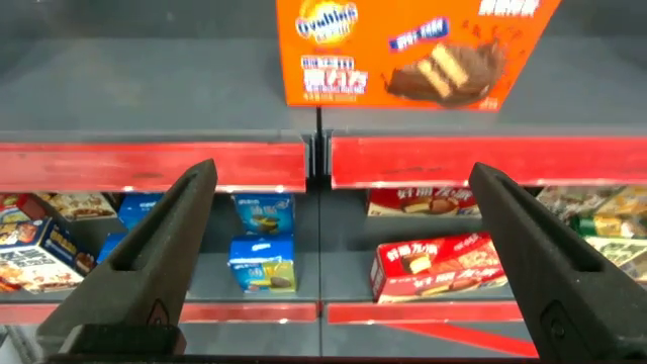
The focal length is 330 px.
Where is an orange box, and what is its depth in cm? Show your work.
Position in the image: (414, 51)
Opposite edges: (280, 55), (530, 55)
Span in pixels = 530 - 280 = 250 px
True span ≈ 18.6 cm
Depth = focal length × true span / span in pixels = 330 × 18.6 / 250 = 24.6 cm
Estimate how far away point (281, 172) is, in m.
0.282
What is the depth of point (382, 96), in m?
0.279
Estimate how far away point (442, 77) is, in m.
0.260
